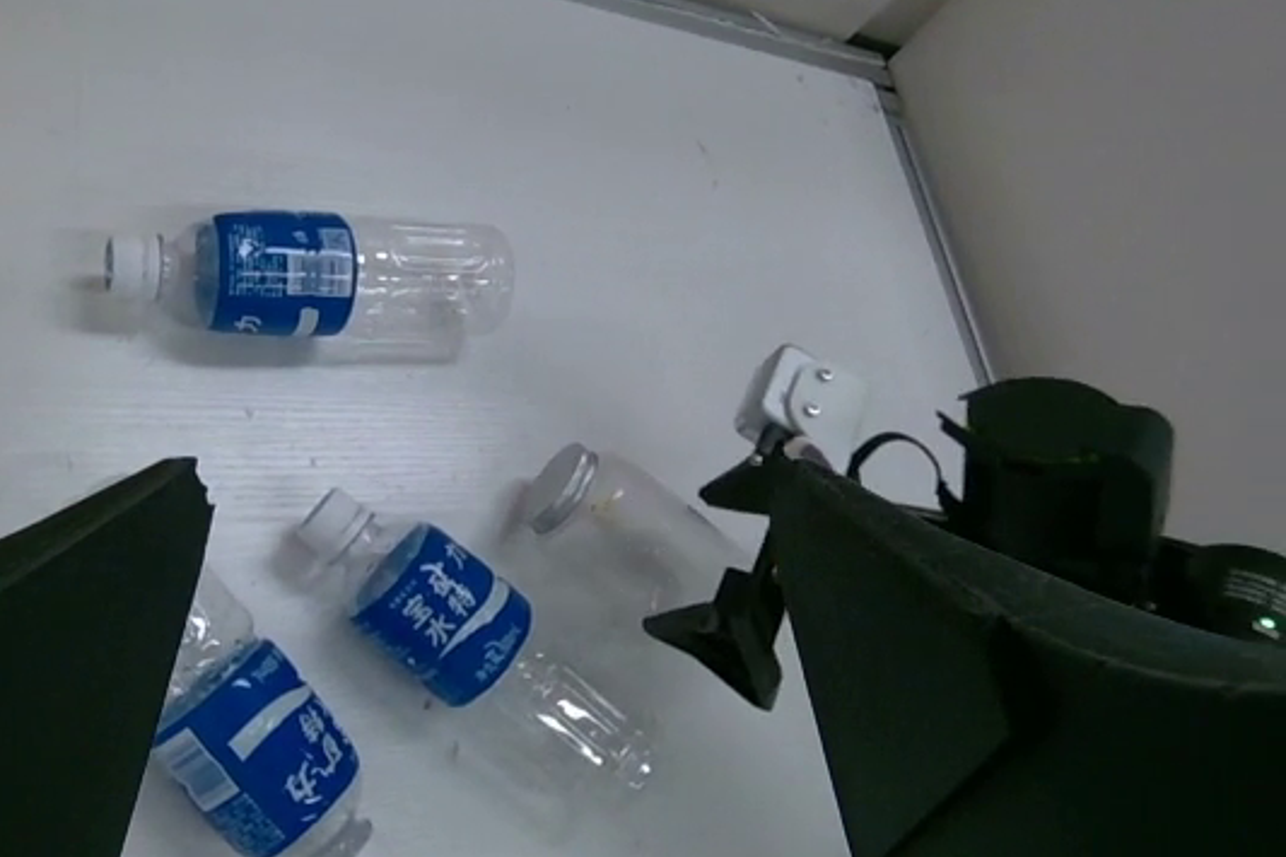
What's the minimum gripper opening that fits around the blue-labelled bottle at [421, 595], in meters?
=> About 0.062 m across.
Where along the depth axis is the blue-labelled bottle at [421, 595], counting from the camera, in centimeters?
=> About 43.1 cm from the camera.
